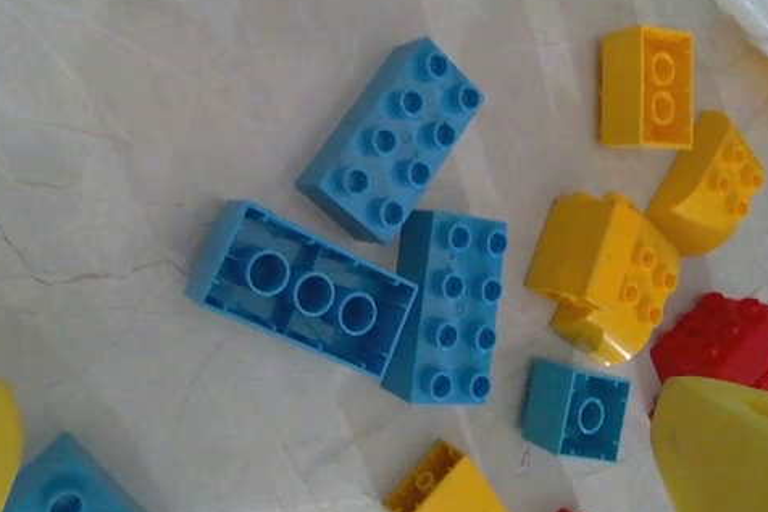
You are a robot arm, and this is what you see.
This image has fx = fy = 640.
(1) What is the fingertip distance to the long blue brick at pixel <66, 509>?
Solution: 10.7 cm
(2) Under 10 cm from my fingertips to the studs-up light-blue eight-stud brick at pixel <449, 251>? (Y/N)
Solution: N
